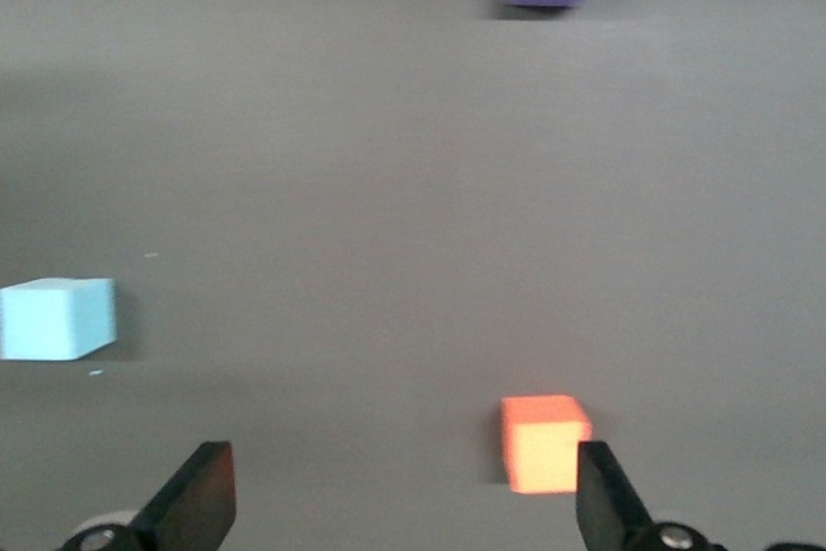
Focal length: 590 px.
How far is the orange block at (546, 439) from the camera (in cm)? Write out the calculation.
Real size ≈ 8.4 cm
Edge pixels: (546, 395), (546, 492)
Size in pixels = 492 - 395 = 97 px
Depth = focal length * real size / size in pixels = 590 * 8.4 / 97 = 51.1 cm
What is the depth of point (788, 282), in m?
0.540
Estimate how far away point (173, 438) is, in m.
0.557
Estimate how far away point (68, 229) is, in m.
0.532
